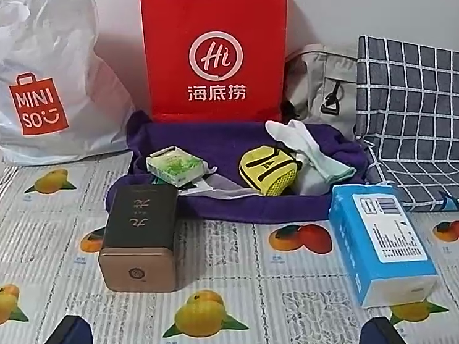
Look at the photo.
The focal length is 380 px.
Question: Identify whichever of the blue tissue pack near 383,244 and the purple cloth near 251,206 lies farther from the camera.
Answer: the purple cloth

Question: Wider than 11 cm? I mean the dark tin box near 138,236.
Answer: no

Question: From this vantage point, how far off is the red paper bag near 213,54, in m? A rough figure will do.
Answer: 0.57 m

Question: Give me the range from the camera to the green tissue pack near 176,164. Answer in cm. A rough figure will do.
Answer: 53 cm

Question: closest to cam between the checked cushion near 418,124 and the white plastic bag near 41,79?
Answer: the white plastic bag

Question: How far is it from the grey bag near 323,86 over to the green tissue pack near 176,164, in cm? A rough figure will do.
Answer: 30 cm

